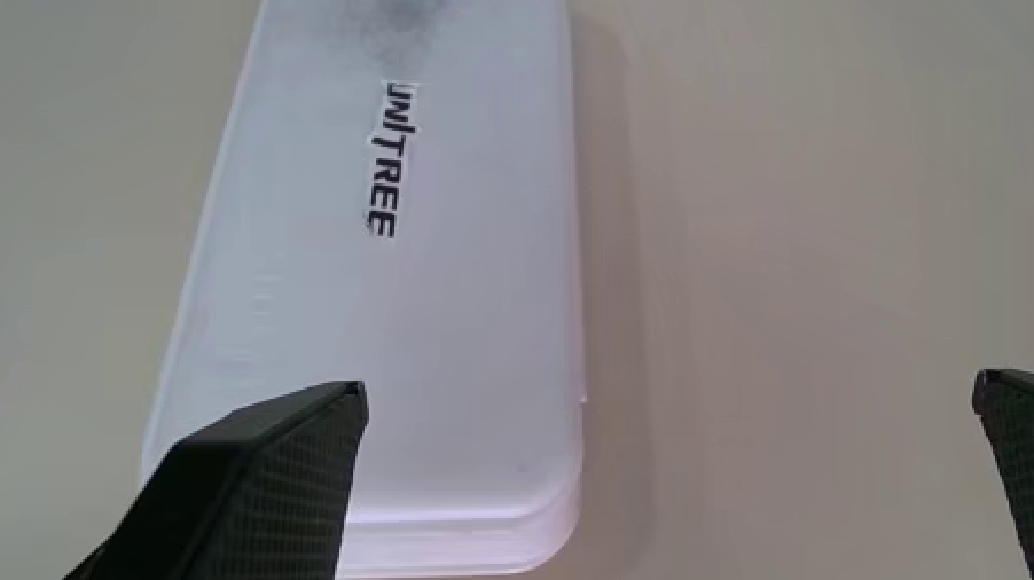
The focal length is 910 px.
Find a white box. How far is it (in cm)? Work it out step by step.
Location: (386, 239)
Edge pixels: (193, 256), (576, 256)
Span in the image = 576 - 193 = 383 px
Actual span: about 7.3 cm
Distance = focal length * actual span / span in the image = 910 * 7.3 / 383 = 17.3 cm
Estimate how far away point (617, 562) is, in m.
0.171
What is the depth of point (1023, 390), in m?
0.093
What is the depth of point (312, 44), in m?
0.207
